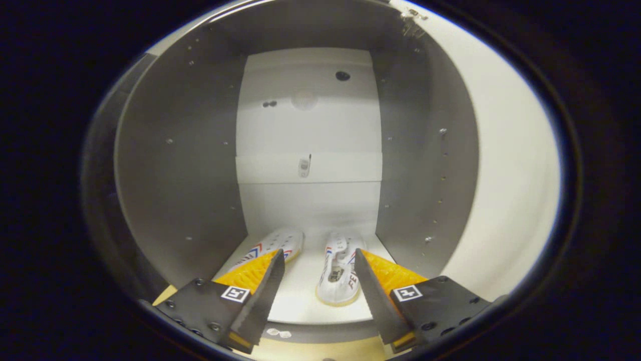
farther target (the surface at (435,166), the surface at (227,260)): the surface at (227,260)
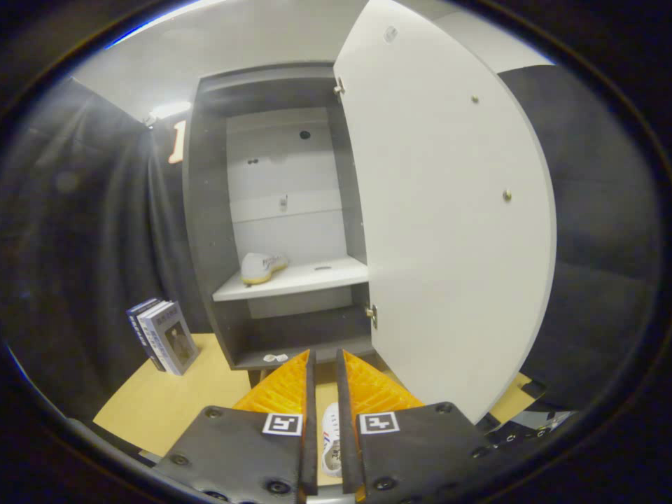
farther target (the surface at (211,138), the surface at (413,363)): the surface at (211,138)
